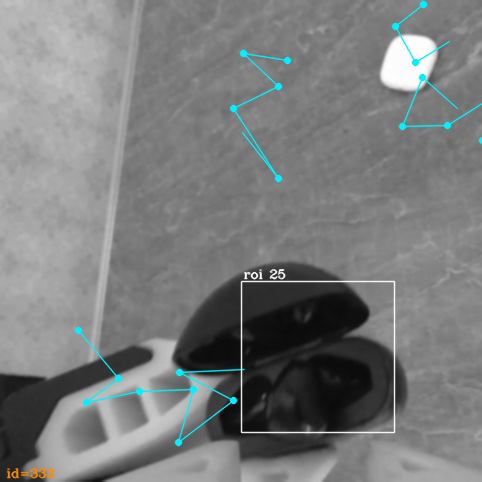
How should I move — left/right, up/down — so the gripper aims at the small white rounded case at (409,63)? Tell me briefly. 9.1 cm right and 6.8 cm up.
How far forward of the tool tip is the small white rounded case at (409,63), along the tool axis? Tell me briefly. 37.4 cm in the pointing direction.
